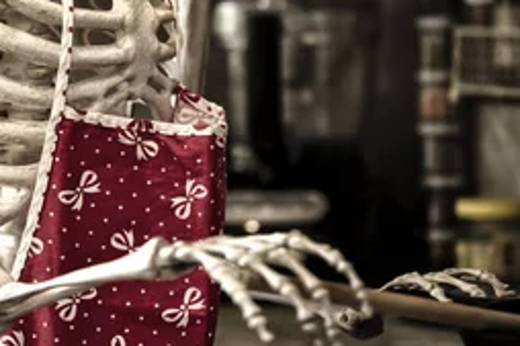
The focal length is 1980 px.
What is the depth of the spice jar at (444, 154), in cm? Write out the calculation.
Edges: (441, 122), (441, 186)
Real size ≈ 8.2 cm
Size in pixels = 186 − 122 = 64 px
Distance = focal length × real size / size in pixels = 1980 × 8.2 / 64 = 253.7 cm
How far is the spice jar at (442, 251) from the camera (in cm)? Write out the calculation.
Edges: (440, 228), (440, 269)
Real size ≈ 5.1 cm
Size in pixels = 269 − 228 = 41 px
Distance = focal length × real size / size in pixels = 1980 × 5.1 / 41 = 246.3 cm
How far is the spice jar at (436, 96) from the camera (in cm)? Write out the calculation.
Edges: (436, 69), (436, 123)
Real size ≈ 6.8 cm
Size in pixels = 123 − 69 = 54 px
Distance = focal length × real size / size in pixels = 1980 × 6.8 / 54 = 249.3 cm
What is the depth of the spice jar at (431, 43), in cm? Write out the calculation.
Edges: (433, 15), (433, 71)
Real size ≈ 7.2 cm
Size in pixels = 71 − 15 = 56 px
Distance = focal length × real size / size in pixels = 1980 × 7.2 / 56 = 254.6 cm
